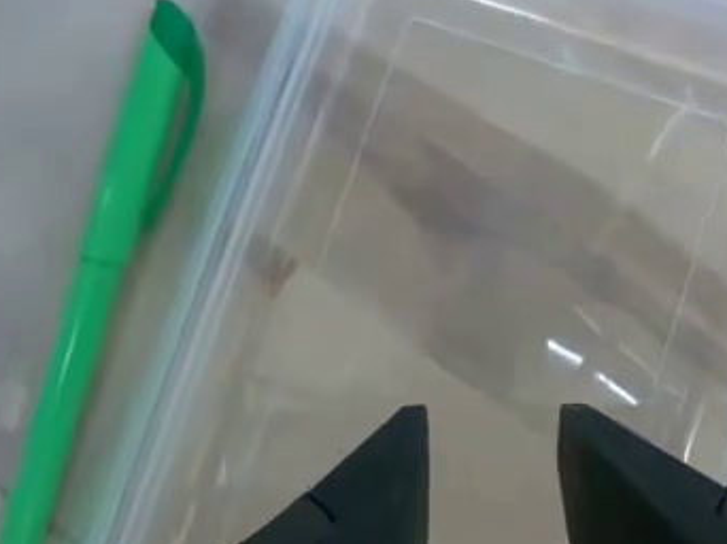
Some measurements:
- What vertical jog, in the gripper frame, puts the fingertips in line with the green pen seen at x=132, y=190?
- up by 1.2 in
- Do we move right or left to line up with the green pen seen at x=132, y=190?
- left
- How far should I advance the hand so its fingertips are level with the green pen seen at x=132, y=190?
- 2.7 in
